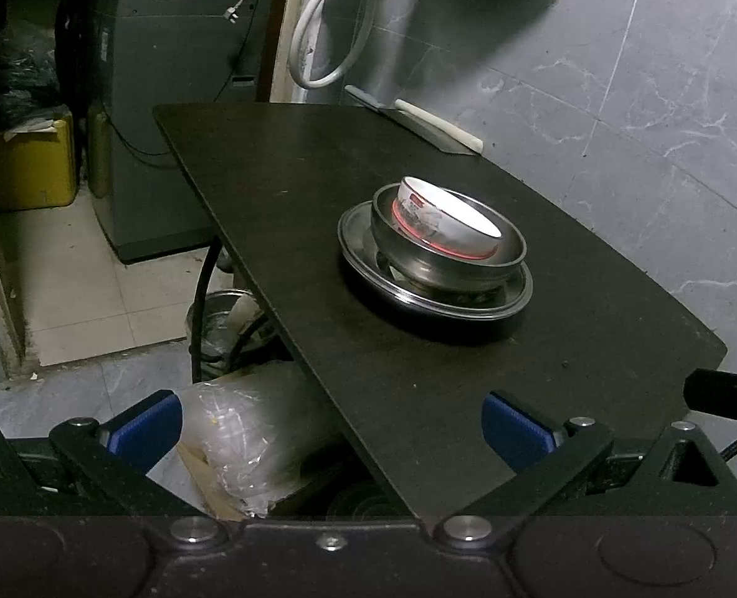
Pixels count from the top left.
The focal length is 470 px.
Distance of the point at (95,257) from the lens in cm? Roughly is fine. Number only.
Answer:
144
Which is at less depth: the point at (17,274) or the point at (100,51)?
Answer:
point at (100,51)
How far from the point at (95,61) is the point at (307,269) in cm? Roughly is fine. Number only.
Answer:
131
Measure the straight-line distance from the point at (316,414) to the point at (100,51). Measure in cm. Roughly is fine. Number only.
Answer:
120
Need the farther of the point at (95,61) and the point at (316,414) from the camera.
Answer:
point at (95,61)
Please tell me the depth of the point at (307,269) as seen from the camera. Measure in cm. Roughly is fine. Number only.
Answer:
38
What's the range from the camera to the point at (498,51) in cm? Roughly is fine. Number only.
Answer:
68
